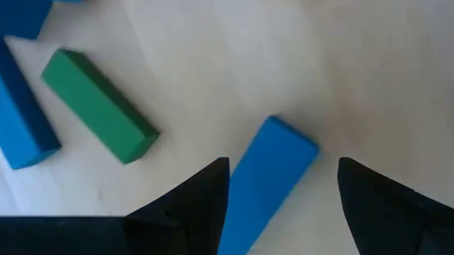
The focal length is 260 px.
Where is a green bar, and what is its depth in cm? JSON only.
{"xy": [89, 94], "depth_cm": 14.9}
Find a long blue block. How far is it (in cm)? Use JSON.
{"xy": [19, 9], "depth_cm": 14.9}
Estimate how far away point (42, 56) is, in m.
0.17
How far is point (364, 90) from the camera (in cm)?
13.1
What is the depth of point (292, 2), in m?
0.13
